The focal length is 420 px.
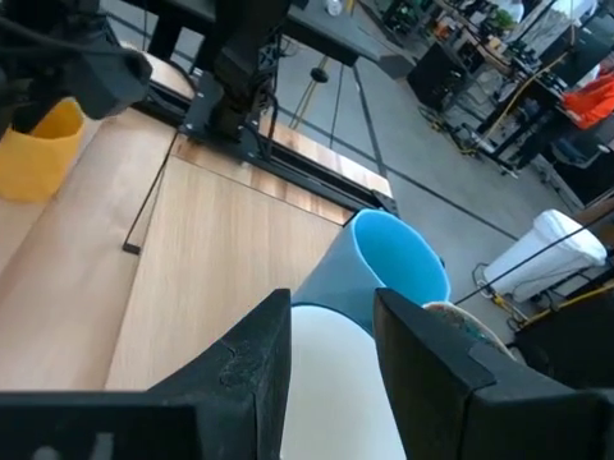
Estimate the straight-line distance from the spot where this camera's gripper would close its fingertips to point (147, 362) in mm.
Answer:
185

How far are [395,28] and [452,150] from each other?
230.0 centimetres

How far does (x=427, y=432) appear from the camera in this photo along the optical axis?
0.074 metres

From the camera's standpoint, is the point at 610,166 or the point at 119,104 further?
the point at 610,166

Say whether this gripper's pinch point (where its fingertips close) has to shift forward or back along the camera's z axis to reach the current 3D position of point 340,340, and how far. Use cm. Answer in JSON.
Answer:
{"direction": "forward", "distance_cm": 9.3}

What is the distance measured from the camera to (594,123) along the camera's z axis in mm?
4005

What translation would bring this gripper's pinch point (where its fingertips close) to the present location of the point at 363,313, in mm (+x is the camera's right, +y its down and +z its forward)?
(30, 37, 168)

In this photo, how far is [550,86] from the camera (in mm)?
4058

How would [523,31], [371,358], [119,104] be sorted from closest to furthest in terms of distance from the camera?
[371,358], [119,104], [523,31]

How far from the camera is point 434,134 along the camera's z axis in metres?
4.472

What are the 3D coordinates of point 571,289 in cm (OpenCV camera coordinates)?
(202.0, 45.6, 319.5)

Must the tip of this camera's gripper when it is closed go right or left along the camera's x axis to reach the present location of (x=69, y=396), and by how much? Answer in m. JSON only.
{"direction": "left", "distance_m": 0.028}

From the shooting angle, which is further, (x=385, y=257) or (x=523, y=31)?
(x=523, y=31)

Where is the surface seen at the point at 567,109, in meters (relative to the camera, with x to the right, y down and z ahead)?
(2.467, -1.145, 3.966)

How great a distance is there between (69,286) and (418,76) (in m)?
5.289

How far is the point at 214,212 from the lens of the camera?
14.38 inches

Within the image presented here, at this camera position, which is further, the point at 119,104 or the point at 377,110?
the point at 377,110

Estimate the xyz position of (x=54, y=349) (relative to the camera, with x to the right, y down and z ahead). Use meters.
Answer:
(-0.223, 0.105, 0.358)

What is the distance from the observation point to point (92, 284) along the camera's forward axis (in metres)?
0.416

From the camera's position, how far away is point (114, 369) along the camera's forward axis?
0.775 feet

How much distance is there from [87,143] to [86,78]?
0.833 ft

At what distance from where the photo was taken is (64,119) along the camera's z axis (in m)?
0.428

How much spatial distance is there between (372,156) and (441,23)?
317.9 centimetres

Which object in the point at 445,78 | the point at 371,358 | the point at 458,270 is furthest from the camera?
the point at 445,78

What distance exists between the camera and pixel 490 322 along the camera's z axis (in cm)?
254.0

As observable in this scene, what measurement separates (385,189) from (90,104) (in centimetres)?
67.5

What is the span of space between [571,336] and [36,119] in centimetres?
248.6
